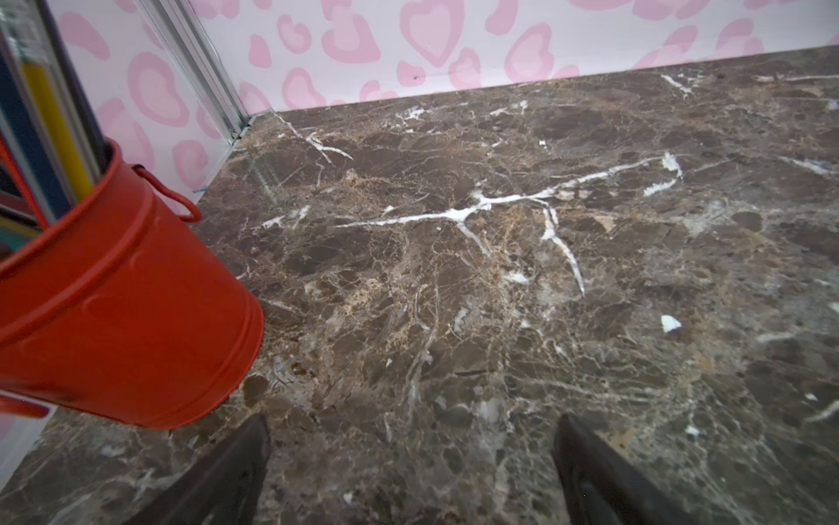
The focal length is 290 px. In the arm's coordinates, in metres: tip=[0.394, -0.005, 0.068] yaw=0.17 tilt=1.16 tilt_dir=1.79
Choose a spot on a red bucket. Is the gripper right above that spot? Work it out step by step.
Red bucket: pixel (132, 327)
Spot straight below the gripper: (424, 458)
Offset right in the image ≈ -0.113 m
Offset up in the image ≈ 0.037 m
Image right, in the arm's axes = (cos(yaw), sin(yaw)) = (cos(0.17), sin(0.17)) = (0.986, 0.169)
Image up, in the arm's axes = (-sin(yaw), cos(yaw)) = (-0.169, 0.986)
Move = offset right × image right + offset up × image up = -0.113 × (0.986, 0.169) + 0.037 × (-0.169, 0.986) = (-0.118, 0.017) m
Goal = tip + move = (0.394, -0.005) + (-0.118, 0.017) = (0.276, 0.012) m
Distance to move = √((-0.118)² + 0.017²) = 0.119 m
Lined up (within 0.02 m)? 0.119 ≥ 0.02, so no
